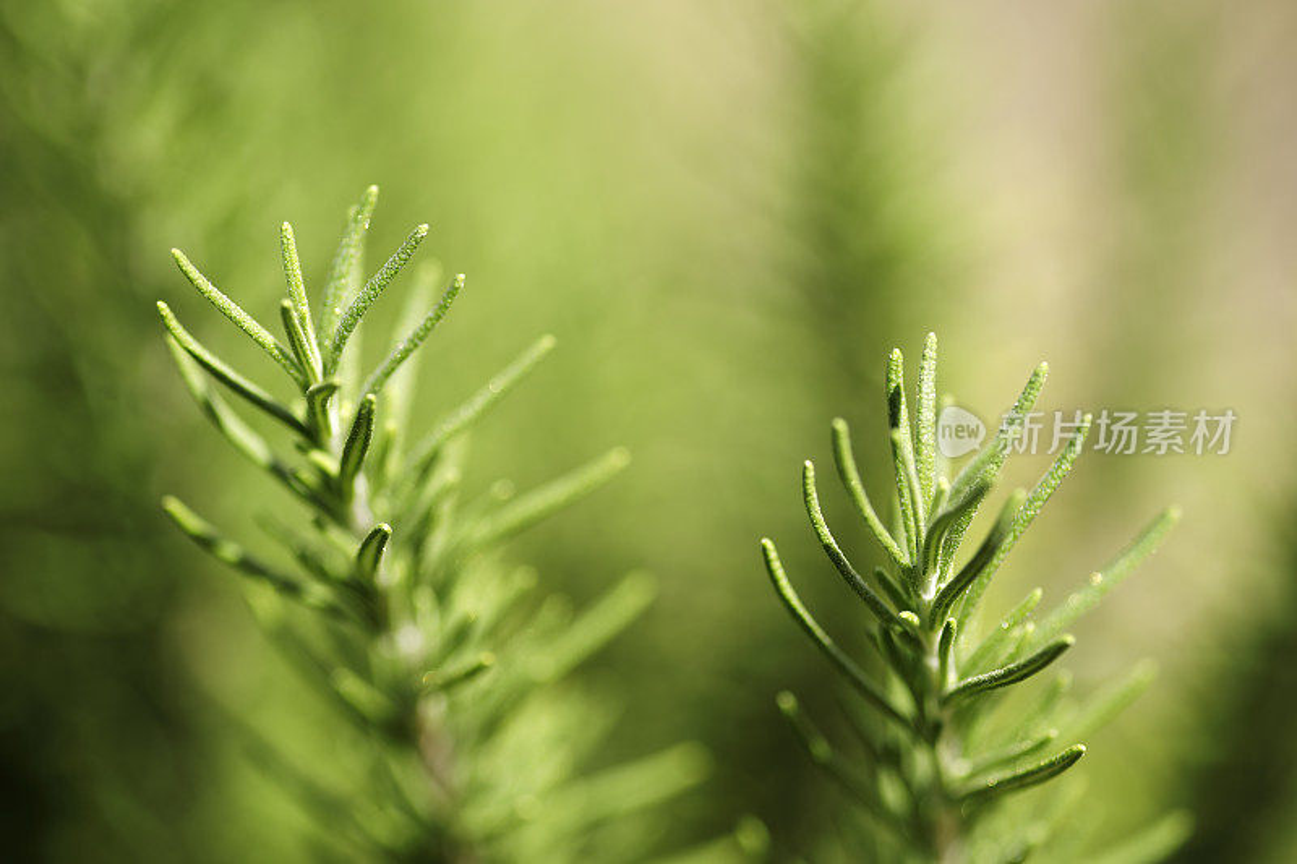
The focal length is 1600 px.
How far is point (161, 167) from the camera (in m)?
0.234
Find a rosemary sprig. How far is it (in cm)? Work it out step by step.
Position in the image: (950, 636)
Endpoints: (931, 334), (955, 859)
Span in pixels = √((955 - 931)² + (859 - 334)²) = 526 px
Actual span ≈ 5.3 cm
Distance = focal length · actual span / span in pixels = 1600 · 5.3 / 526 = 16.1 cm
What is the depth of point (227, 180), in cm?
24.1
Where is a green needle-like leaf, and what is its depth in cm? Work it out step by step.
Position in the image: (1027, 514)
Endpoints: (962, 618), (1090, 415)
Span in pixels = √((1090 - 962)² + (618 - 415)²) = 240 px
Actual span ≈ 2.2 cm
Distance = focal length · actual span / span in pixels = 1600 · 2.2 / 240 = 14.7 cm
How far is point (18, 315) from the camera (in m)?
0.253
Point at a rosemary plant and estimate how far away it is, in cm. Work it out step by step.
Position in the image: (415, 590)
Endpoints: (284, 226), (542, 858)
Span in pixels = √((542 - 284)² + (858 - 226)²) = 683 px
Actual span ≈ 7.8 cm
Distance = focal length · actual span / span in pixels = 1600 · 7.8 / 683 = 18.3 cm
